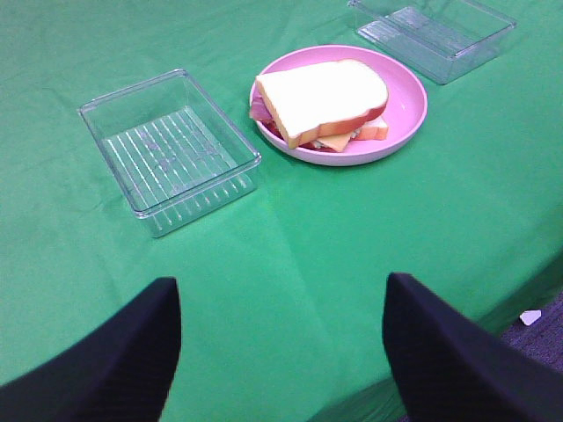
the bread at column 325, row 98 width estimate (centimeters) = 13.9
camera range to the bread at column 325, row 98 (centimeters) = 48.8
the pink plate at column 405, row 112 depth (centimeters) = 53.3
